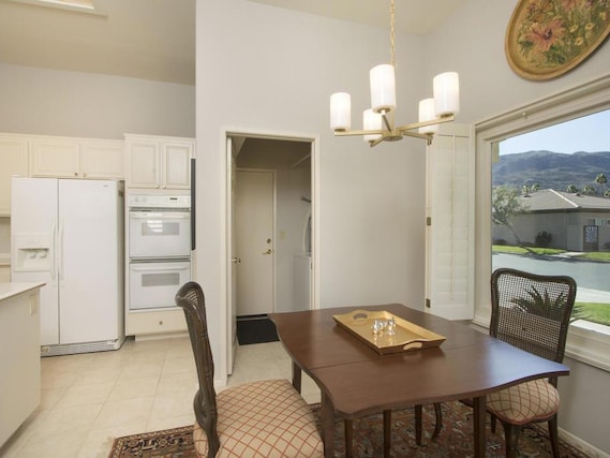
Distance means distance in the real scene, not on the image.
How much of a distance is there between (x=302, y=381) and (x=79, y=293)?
95.6 inches

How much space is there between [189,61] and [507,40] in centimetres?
318

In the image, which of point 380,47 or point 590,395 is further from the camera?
point 380,47

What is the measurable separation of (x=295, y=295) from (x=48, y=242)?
116 inches

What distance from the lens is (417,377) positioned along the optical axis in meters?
1.11

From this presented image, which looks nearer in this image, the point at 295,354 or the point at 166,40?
the point at 295,354

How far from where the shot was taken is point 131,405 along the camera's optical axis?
7.23 feet

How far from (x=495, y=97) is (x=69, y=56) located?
4.33 metres

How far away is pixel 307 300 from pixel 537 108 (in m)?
2.82

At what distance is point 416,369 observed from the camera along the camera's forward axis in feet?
3.83

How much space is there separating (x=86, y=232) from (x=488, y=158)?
3.86 metres

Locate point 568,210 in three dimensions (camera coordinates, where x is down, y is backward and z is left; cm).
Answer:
(-12, -198, -170)

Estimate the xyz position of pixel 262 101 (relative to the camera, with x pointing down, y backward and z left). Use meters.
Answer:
(-1.09, -2.58, 0.37)

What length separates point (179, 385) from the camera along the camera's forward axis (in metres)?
2.51

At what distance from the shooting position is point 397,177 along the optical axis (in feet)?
9.68

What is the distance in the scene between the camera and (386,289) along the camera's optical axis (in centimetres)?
293

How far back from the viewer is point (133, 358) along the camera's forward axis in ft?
9.89

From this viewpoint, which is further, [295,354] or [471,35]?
[471,35]

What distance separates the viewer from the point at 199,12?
2439mm

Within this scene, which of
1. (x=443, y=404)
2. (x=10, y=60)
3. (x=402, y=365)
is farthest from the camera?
(x=10, y=60)

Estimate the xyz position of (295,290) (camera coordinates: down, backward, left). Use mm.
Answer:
(901, -4447, 144)

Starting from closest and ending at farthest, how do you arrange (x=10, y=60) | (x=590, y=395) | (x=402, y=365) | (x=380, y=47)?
1. (x=402, y=365)
2. (x=590, y=395)
3. (x=380, y=47)
4. (x=10, y=60)

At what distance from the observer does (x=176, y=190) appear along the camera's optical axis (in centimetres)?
345
